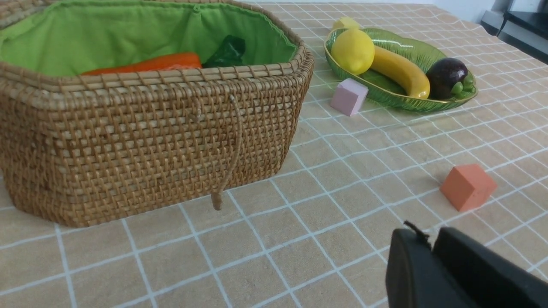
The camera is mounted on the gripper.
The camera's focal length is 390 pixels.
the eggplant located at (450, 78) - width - 2.6 inches
